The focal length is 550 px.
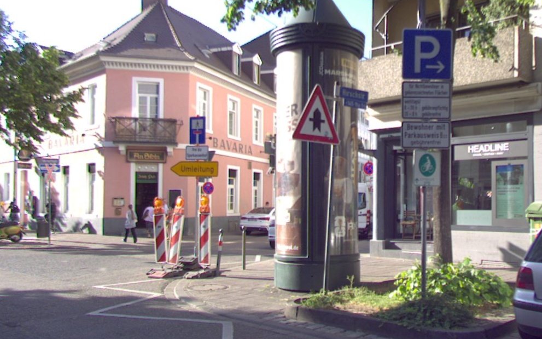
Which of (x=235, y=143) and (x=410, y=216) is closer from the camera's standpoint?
(x=410, y=216)

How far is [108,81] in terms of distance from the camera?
2750 centimetres

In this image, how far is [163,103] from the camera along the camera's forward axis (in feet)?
90.9

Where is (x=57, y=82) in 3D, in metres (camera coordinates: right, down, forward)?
(-9.72, -3.86, 26.98)

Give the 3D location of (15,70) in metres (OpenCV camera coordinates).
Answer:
(-11.42, -4.33, 26.71)

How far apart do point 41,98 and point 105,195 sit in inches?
199

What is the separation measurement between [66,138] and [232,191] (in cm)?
906

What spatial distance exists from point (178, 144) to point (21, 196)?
44.1 ft

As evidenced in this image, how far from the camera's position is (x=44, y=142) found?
3268 cm

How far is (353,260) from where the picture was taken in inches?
358

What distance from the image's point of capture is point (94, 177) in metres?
28.7

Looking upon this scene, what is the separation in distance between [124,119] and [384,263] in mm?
17823

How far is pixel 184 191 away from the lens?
27569 mm

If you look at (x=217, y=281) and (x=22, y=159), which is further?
(x=22, y=159)

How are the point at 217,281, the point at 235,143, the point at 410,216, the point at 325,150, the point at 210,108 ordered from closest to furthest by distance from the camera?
the point at 325,150 < the point at 217,281 < the point at 410,216 < the point at 210,108 < the point at 235,143

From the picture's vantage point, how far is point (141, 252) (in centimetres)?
1963

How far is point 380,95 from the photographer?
13604mm

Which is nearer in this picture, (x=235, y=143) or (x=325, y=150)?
(x=325, y=150)

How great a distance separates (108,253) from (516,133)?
13.8 m

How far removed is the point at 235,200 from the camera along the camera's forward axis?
106 feet

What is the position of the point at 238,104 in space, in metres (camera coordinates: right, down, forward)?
(-1.78, -3.68, 32.54)

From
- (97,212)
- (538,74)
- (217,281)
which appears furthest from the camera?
(97,212)

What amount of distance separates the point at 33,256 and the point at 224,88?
1523 cm
